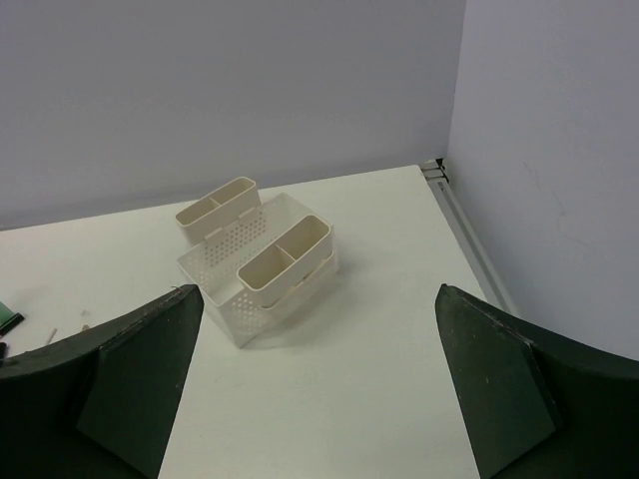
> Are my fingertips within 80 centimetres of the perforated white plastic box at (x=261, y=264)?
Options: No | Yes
Yes
